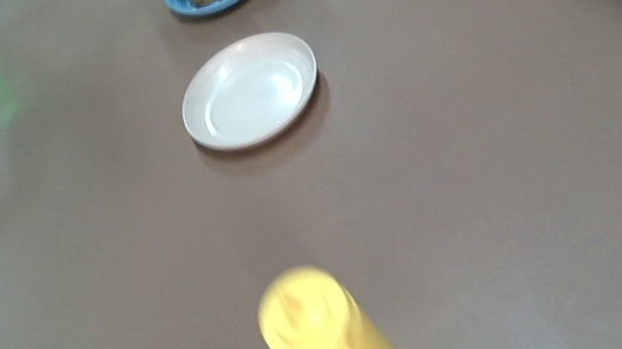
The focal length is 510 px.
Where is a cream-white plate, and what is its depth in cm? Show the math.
Location: (249, 92)
Opposite edges: (186, 124), (314, 60)
Size in the image = √((314 − 186)² + (124 − 60)²) = 143 px
Real size ≈ 19.6 cm
Distance = focal length × real size / size in the image = 510 × 19.6 / 143 = 69.9 cm
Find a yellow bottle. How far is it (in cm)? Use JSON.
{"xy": [314, 326], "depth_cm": 31.9}
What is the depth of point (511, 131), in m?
0.542
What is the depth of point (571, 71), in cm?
55.7
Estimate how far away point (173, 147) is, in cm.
70.9
